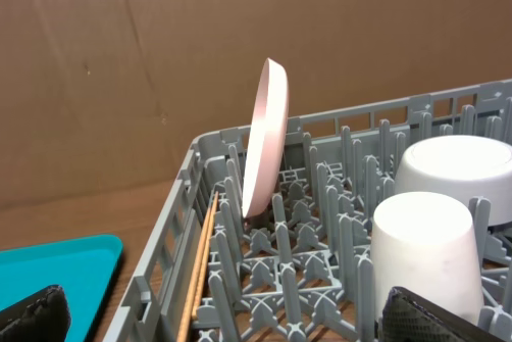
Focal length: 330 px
- How far in front of the end effector tip, along its axis, is the pale round dish @ [462, 166], in m?
- 0.205 m
- The wooden chopstick @ [185, 322] is how far from the camera, in m?
- 0.287 m
- Which horizontal and vertical shift centers the end effector on the wooden chopstick @ [185, 322], in m?
- left: 0.035 m, then down: 0.158 m
- How far does the arm still need to advance before the fingertips are even with the pink plate @ [266, 127], in m?
- 0.222 m
